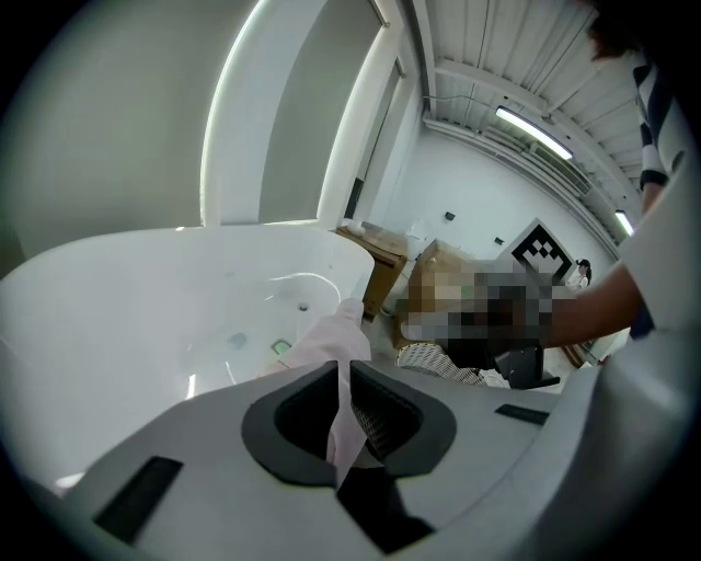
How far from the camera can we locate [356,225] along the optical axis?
3.261 ft

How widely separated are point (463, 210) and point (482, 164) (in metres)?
0.964

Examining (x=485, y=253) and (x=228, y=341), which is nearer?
(x=228, y=341)

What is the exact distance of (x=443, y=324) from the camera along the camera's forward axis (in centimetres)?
15.2

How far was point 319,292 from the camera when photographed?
3.181 ft

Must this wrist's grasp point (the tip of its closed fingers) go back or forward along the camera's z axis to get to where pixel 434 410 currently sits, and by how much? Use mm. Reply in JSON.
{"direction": "back", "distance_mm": 61}

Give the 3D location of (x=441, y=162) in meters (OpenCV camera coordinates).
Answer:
(1.736, -2.175, 2.410)

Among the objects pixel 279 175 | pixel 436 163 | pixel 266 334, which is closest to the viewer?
pixel 266 334

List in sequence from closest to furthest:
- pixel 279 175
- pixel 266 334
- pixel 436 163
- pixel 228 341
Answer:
pixel 228 341, pixel 266 334, pixel 279 175, pixel 436 163

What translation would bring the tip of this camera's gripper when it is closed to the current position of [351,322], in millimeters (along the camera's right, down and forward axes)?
(-2, 20, 175)

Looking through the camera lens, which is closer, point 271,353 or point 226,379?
point 226,379

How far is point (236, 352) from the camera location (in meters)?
0.564

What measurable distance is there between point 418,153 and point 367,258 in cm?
310.7

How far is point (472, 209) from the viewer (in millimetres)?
2510

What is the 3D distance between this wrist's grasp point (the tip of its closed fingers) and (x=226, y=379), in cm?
65.1

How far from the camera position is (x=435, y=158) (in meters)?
2.423

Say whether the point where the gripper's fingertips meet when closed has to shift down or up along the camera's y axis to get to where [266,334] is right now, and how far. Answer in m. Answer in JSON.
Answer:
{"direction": "down", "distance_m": 0.193}

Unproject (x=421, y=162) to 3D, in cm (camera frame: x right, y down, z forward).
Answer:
(137.5, -220.8, 254.7)

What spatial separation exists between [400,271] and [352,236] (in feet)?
1.179

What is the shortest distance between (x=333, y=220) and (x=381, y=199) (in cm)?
116.8

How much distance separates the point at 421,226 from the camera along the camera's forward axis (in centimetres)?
288.3

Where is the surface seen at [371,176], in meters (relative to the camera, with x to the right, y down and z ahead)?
(0.308, -1.314, 1.874)

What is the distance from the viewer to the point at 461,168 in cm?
231.3

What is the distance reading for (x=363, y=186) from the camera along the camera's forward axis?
1959 mm

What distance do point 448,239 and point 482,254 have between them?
2.518 ft

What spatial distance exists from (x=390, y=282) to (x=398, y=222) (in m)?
2.548

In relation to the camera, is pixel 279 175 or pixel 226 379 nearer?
pixel 226 379
